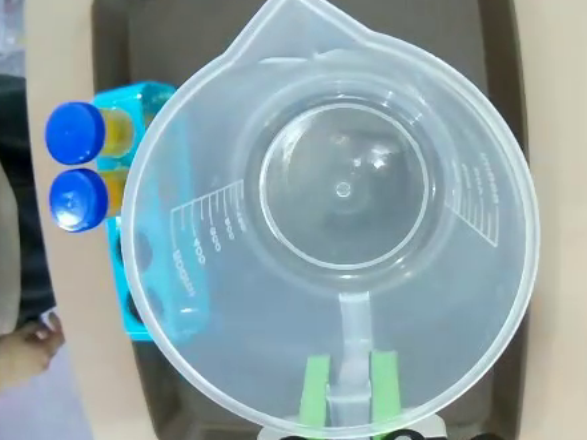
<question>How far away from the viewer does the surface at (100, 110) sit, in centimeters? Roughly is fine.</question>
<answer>Approximately 26 cm.</answer>
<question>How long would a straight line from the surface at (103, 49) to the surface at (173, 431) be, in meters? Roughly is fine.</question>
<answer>The distance is about 0.31 m.</answer>
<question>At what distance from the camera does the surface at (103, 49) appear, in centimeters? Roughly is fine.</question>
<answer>The depth is 32 cm.</answer>
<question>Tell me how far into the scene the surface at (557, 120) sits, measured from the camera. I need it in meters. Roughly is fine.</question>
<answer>I'd say 0.29 m.</answer>
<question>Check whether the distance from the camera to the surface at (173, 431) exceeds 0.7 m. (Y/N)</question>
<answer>N</answer>
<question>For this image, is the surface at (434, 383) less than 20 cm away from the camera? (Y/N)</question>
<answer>Y</answer>
